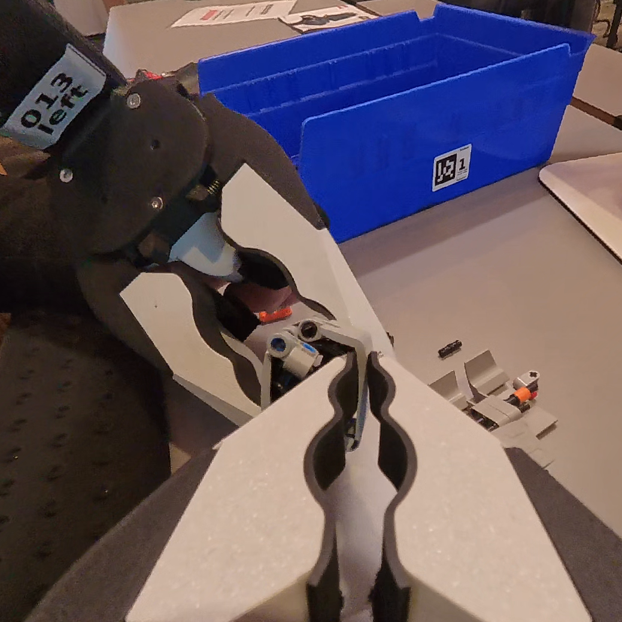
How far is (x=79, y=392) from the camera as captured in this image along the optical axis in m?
0.292

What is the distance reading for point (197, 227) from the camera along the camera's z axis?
21.8 centimetres

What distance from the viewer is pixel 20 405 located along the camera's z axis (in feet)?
0.951

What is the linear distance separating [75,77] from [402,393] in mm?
166

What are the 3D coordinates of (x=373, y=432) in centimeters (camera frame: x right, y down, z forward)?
(3.6, 7.1, 26.2)

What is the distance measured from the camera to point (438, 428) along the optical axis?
0.095 meters

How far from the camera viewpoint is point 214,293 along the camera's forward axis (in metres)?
0.211

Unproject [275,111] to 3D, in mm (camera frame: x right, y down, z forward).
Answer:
(-31, -189, 539)

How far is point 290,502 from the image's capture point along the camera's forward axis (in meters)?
0.078

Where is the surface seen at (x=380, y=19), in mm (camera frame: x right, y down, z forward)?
(77, -289, 562)

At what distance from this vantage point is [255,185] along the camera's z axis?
0.199 m

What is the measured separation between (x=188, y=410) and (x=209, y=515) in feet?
0.750

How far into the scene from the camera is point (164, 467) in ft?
0.833

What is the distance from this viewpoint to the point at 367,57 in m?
0.567
